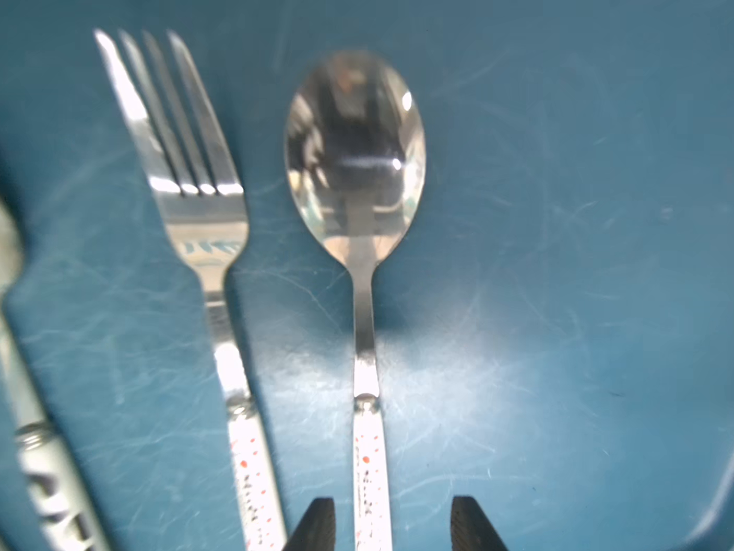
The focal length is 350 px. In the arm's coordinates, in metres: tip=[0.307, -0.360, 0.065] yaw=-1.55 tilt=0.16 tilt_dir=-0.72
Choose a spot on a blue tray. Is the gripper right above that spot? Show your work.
Blue tray: at (624, 304)
Spot straight below the gripper: (383, 434)
Offset right in the image ≈ 0.088 m
Offset up in the image ≈ 0.039 m
Image right, in the arm's axes = (cos(yaw), sin(yaw)) = (cos(-1.55), sin(-1.55)) = (0.021, -1.000)
Image up, in the arm's axes = (-sin(yaw), cos(yaw)) = (1.000, 0.021)
Move = offset right × image right + offset up × image up = 0.088 × (0.021, -1.000) + 0.039 × (1.000, 0.021) = (0.041, -0.087) m
New position = tip + move = (0.307, -0.360) + (0.041, -0.087) = (0.348, -0.447) m
Distance to move = √(0.041² + (-0.087)²) = 0.096 m
Lined up (within 0.02 m)? 0.096 ≥ 0.02, so no
